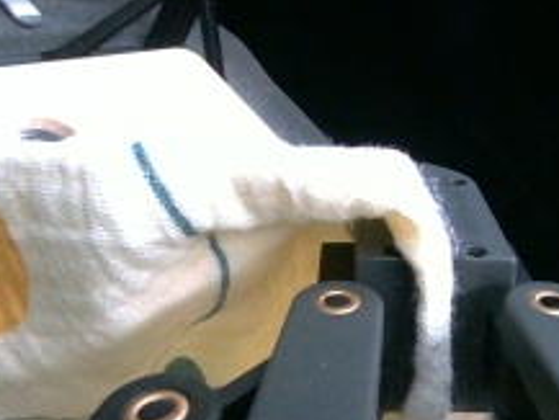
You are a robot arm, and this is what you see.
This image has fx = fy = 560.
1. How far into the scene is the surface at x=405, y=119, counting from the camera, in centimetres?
139.7
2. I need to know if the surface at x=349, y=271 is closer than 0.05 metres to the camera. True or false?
False
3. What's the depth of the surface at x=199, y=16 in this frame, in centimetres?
168.5
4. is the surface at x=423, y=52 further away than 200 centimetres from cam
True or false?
False
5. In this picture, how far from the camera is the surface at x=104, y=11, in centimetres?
185.5
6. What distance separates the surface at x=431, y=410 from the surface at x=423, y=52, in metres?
1.332
